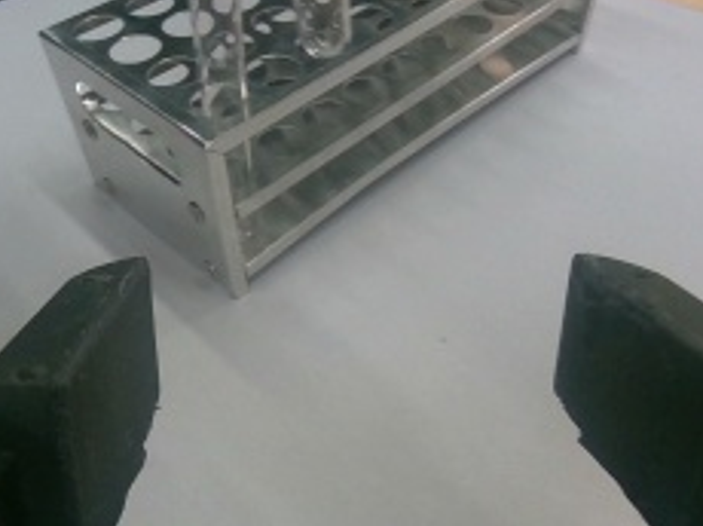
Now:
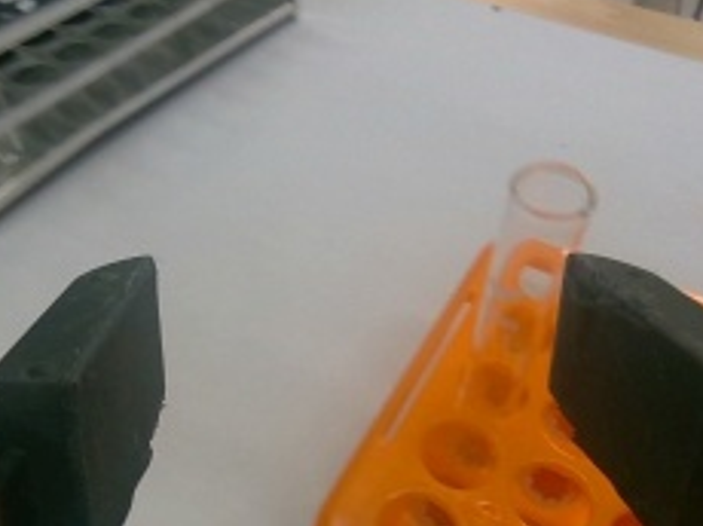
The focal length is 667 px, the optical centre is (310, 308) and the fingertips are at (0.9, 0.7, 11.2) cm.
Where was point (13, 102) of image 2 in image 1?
[310, 152]
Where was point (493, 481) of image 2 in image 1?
out of view
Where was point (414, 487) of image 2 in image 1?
out of view
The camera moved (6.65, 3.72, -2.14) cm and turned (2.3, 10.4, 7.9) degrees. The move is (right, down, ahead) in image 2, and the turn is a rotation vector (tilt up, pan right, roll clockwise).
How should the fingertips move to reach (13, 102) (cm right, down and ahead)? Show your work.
Same point in image 1: (310, 152)
Lens distortion: small
With the camera's turn undone = (310, 152) rotated by (-2.3, -10.4, -7.9) degrees = (168, 187)
Parallax in x = 168 - 13 = 155 px
Pixels from centre = 168 - 310 = -142 px
Depth = (focal length * move right - pixels from centre * move ahead) / parallax = (667 * 6.65 - (-142) * (-2.14)) / 155 = (4435.55 - 303.88) / 155 = 4131.67 / 155 = 26.7 cm
Right of the camera = (x - centre x) * depth / focal length = (13 - 310) * 26.7 / 667 = -11.9 cm
Down from the camera = (y - centre y) * depth / focal length = (102 - 308) * 26.7 / 667 = -8.2 cm
From the fingertips = (right, down, depth) - fingertips = (-11.9, -8.2, 26.7) - (0.9, 0.7, 11.2) = (-12.8, -8.9, 15.5) cm
Between the fingers? no
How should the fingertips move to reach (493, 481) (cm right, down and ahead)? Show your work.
Same point in image 1: out of view, so can't triangulate
Estimated depth ≈ 15.3 cm
Right of the camera = (x - centre x) * depth / focal length = (493 - 310) * 15.3 / 667 = 4.2 cm
Down from the camera = (y - centre y) * depth / focal length = (481 - 308) * 15.3 / 667 = 4.0 cm
From the fingertips = (right, down, depth) - fingertips = (4.2, 4.0, 15.3) - (0.9, 0.7, 11.2) = (3.3, 3.3, 4.1) cm
Between the fingers? no
